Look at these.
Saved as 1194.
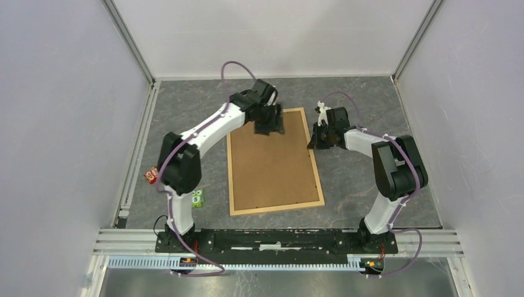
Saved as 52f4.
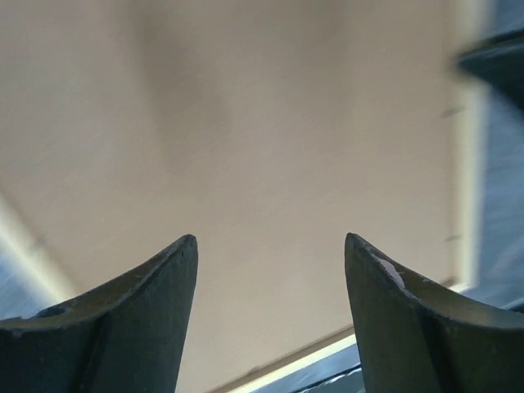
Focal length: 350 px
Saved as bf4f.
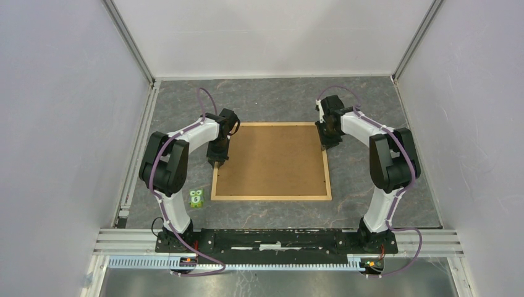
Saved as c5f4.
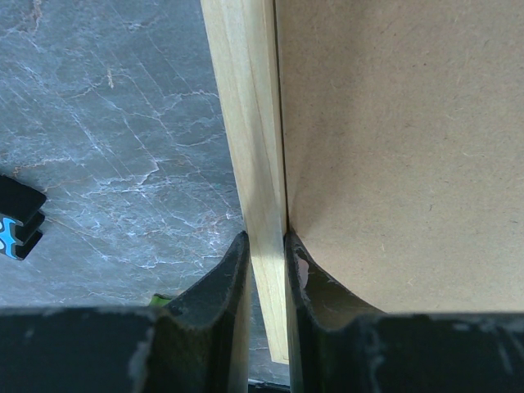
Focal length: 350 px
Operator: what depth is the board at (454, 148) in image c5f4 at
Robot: approximately 10.9 cm
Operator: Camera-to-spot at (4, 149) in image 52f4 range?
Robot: approximately 20.2 cm
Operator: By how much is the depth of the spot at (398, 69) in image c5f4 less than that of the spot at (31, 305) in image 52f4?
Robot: 15.6 cm
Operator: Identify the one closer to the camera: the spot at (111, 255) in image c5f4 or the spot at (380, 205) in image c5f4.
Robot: the spot at (380, 205) in image c5f4
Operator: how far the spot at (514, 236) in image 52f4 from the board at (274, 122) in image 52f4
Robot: approximately 30.8 cm
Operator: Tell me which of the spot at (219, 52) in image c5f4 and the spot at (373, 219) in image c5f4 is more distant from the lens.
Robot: the spot at (373, 219) in image c5f4
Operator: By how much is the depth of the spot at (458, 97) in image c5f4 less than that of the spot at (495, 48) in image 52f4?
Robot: 11.9 cm
